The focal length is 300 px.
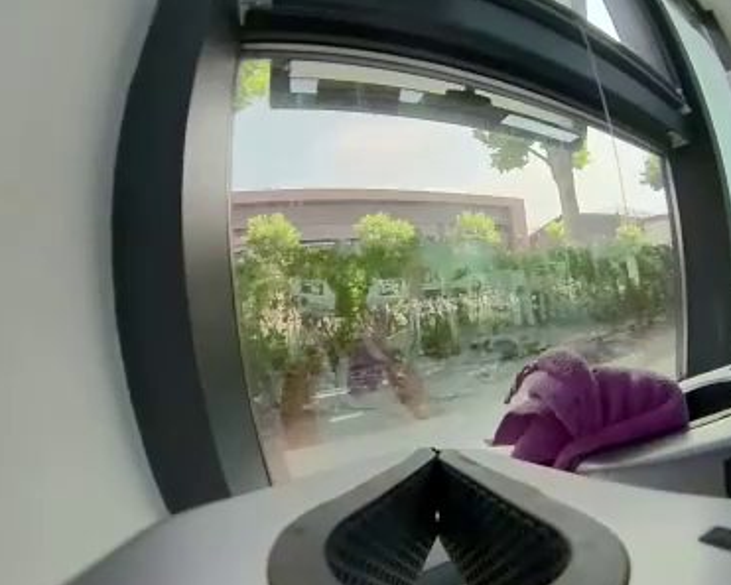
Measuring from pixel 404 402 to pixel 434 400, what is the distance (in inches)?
1.56

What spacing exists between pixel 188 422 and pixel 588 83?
60.3cm

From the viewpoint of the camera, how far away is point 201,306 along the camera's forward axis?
7.78 inches

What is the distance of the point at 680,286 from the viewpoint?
453mm

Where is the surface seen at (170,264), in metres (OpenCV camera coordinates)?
(-0.119, -0.017, 0.173)

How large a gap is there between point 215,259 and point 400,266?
0.650ft

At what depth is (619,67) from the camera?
31.4 cm

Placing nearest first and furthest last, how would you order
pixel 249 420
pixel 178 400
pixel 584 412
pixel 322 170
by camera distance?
pixel 584 412 → pixel 178 400 → pixel 249 420 → pixel 322 170

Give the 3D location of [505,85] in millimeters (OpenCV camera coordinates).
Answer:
(181, -296, 338)

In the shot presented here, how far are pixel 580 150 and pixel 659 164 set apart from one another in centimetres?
32.3

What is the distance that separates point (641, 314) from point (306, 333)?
2.064ft

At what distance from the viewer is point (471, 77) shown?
33.2cm

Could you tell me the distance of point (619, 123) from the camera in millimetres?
380

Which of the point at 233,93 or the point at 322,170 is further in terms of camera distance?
the point at 322,170

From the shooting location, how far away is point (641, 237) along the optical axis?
1.462 feet

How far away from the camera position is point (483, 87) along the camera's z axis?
345 millimetres

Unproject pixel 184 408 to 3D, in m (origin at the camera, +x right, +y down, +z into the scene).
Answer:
(-0.113, 0.069, 0.169)

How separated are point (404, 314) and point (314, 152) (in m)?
0.211

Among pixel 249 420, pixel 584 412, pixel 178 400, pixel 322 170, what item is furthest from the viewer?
pixel 322 170

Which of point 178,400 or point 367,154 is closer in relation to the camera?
point 178,400

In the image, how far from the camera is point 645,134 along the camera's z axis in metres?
0.399

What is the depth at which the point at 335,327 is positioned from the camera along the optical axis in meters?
0.333

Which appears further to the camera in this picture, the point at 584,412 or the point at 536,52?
the point at 536,52
